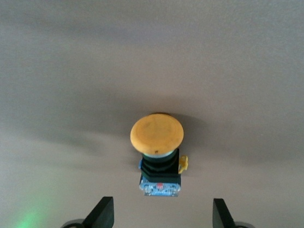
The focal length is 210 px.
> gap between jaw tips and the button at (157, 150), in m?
Close to 0.055 meters.
